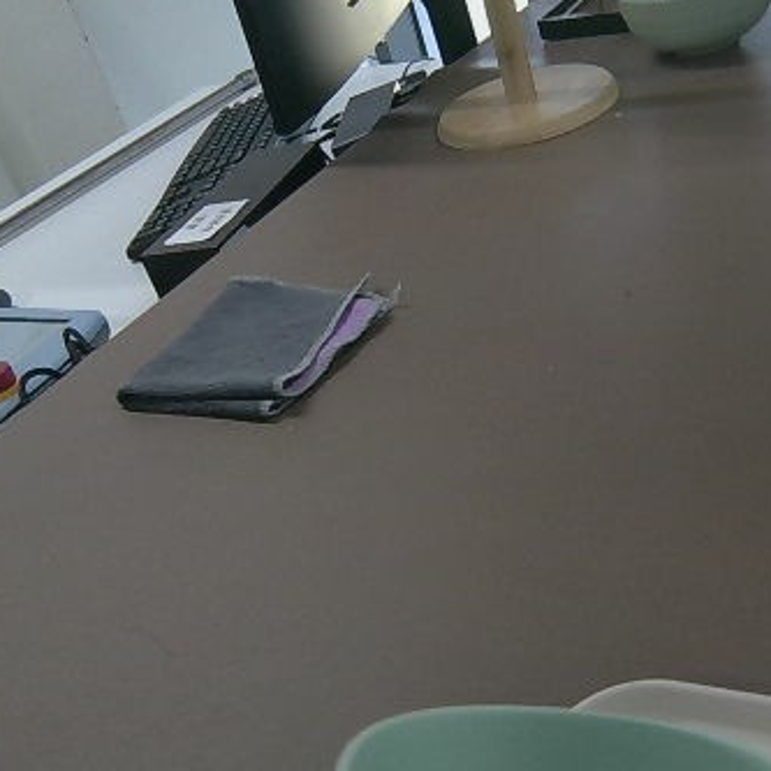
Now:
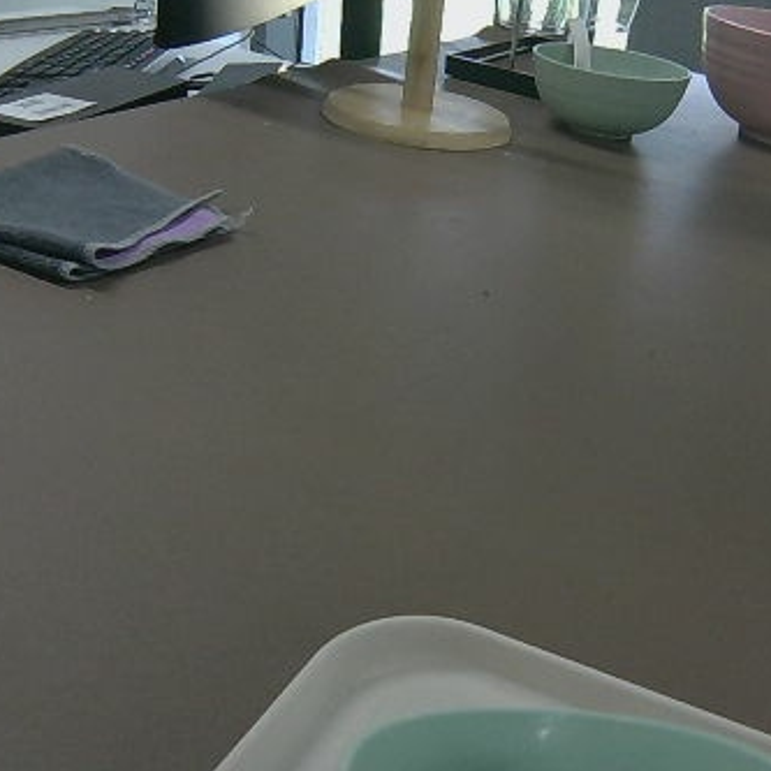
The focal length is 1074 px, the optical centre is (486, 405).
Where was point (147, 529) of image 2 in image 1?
[390, 646]
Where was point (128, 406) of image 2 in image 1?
[348, 528]
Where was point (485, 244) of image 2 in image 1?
[617, 233]
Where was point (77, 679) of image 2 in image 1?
out of view
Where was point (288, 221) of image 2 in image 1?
[435, 278]
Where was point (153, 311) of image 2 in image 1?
[345, 421]
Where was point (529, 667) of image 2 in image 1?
[733, 700]
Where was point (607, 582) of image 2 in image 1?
out of view
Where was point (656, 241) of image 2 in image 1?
out of view
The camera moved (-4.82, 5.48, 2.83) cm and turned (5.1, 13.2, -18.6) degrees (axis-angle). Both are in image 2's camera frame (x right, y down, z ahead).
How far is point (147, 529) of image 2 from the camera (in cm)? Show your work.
Match in image 1: (390, 646)
Lens distortion: small
With the camera's turn undone = (390, 646) rotated by (-5.1, -13.2, 18.6) degrees = (33, 675)
Shift in y = 675 - 529 = 146 px
Pixels from centre = 675 - 405 = 270 px
Depth = (focal length * move down - pixels from centre * move ahead) / shift = (1074 * 5.48 - 270 * 2.83) / 146 = (5885.52 - 764.1) / 146 = 5121.42 / 146 = 35.1 cm
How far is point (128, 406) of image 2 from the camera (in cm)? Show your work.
Match in image 1: (348, 528)
Lens distortion: small
With the camera's turn undone = (348, 528) rotated by (-5.1, -13.2, 18.6) degrees = (33, 539)
Shift in y = 539 - 406 = 133 px
Pixels from centre = 539 - 405 = 134 px
Depth = (focal length * move down - pixels from centre * move ahead) / shift = (1074 * 5.48 - 134 * 2.83) / 133 = (5885.52 - 379.22) / 133 = 5506.3 / 133 = 41.4 cm
